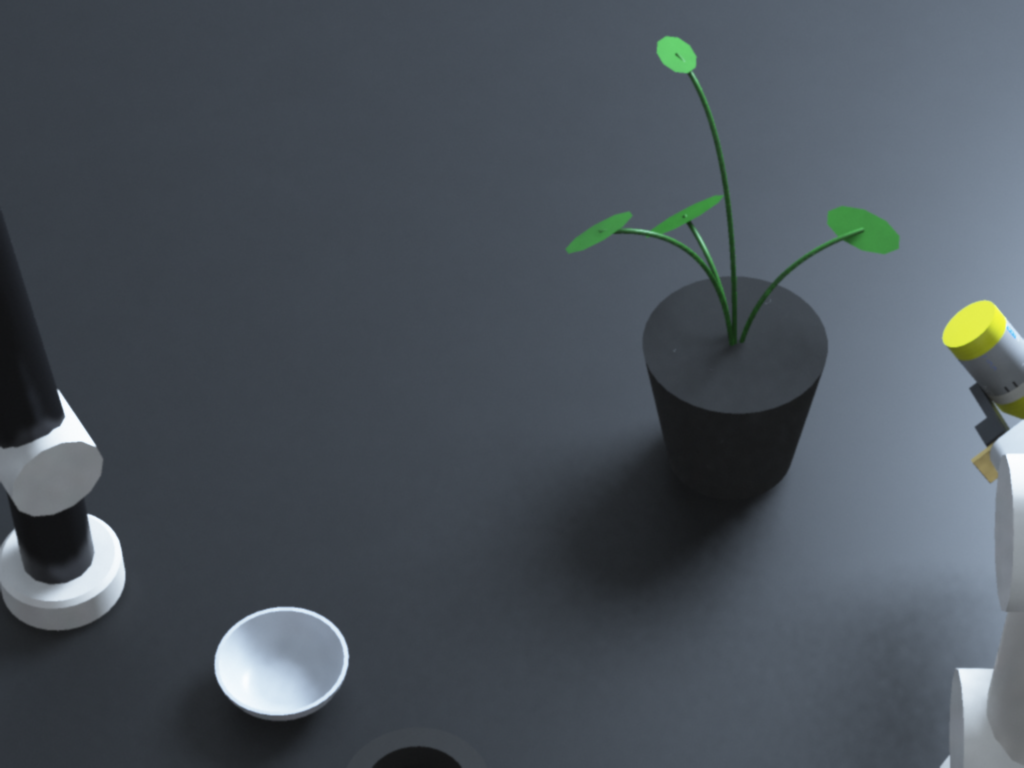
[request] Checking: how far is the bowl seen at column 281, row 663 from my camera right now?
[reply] 7.8ft
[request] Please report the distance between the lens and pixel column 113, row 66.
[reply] 9.2ft
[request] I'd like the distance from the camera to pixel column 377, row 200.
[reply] 8.8ft
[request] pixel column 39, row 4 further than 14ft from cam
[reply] No
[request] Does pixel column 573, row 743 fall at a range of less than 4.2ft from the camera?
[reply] No
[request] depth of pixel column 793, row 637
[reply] 7.8ft
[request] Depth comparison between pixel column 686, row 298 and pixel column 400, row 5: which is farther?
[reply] Pixel column 400, row 5
